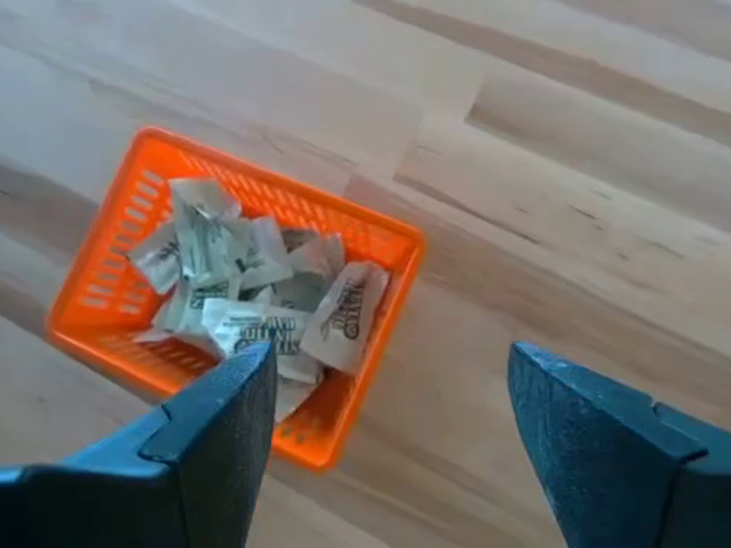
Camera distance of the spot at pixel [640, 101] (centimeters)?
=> 27.2 centimeters
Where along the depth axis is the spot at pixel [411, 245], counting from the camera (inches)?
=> 8.8 inches
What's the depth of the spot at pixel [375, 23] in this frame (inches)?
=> 11.7 inches
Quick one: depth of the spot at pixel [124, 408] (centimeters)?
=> 28.1 centimeters
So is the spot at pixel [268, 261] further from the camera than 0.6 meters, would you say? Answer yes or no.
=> no
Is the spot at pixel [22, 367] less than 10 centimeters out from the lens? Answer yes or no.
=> no
